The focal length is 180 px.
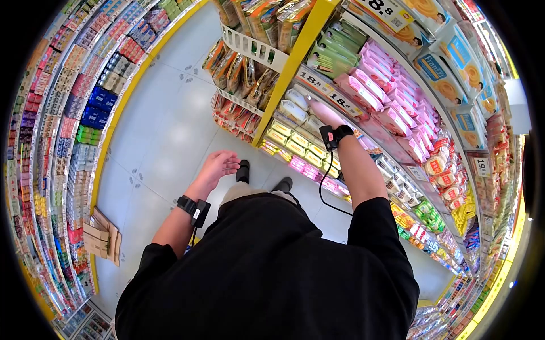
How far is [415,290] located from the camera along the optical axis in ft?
0.477

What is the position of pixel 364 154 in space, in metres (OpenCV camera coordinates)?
(0.242, -0.053, 0.403)

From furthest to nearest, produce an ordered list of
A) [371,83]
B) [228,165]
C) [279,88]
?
[228,165] → [279,88] → [371,83]

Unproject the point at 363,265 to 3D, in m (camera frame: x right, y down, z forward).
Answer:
(0.132, 0.131, 0.200)

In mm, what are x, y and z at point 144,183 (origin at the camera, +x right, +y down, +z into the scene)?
(-1386, 96, 1549)

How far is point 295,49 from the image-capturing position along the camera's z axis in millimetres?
310

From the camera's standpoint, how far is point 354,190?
0.405 metres

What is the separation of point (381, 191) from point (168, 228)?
526mm

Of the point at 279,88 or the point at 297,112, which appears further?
the point at 297,112

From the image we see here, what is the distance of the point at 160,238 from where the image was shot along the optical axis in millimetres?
350

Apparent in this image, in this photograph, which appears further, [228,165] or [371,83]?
[228,165]

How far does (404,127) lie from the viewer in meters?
0.317

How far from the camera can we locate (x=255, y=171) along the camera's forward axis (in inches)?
61.66

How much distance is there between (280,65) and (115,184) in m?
2.212

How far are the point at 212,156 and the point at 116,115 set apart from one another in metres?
1.792

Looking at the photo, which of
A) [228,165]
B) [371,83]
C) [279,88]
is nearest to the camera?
[371,83]

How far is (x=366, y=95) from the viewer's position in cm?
29.9

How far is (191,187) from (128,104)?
6.265 feet

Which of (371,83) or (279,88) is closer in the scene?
(371,83)

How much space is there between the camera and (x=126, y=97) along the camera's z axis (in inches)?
50.24

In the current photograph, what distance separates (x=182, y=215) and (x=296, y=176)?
51.27 inches

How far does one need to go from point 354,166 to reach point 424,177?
11.20 inches

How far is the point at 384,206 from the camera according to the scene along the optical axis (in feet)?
1.015
